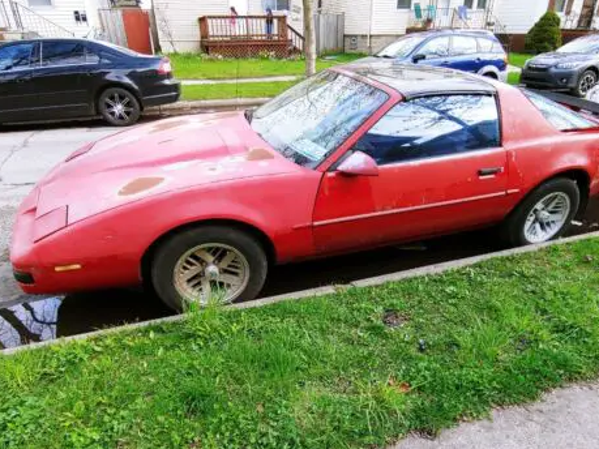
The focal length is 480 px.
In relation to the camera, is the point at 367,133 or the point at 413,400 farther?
the point at 367,133

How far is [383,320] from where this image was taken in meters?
2.94

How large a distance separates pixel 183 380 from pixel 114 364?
0.42 meters

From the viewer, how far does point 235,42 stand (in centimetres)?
1897

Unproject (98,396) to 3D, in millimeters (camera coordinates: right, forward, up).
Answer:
(-982, 2338, -841)

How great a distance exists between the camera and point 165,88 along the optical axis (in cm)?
901

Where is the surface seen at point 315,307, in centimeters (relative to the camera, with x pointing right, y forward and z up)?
(10, 303, -53)

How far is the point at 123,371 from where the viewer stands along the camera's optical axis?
8.23 ft

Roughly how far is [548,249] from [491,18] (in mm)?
22435

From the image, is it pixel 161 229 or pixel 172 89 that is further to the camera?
pixel 172 89

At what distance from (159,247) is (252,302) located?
68 centimetres

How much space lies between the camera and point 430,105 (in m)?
3.43

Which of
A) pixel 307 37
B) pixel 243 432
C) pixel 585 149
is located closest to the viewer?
pixel 243 432

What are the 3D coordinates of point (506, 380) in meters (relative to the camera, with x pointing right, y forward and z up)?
(1.10, 2.46, -0.83)

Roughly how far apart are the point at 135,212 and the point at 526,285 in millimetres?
2620

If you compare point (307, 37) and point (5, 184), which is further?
point (307, 37)

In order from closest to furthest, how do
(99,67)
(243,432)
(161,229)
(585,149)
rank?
(243,432)
(161,229)
(585,149)
(99,67)

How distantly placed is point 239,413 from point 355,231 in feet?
4.95

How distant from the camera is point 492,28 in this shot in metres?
23.2

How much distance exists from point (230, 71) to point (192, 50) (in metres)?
5.49

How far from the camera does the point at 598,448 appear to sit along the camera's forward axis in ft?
7.07

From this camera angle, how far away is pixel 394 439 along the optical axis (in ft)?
7.16

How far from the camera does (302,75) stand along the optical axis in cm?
1419
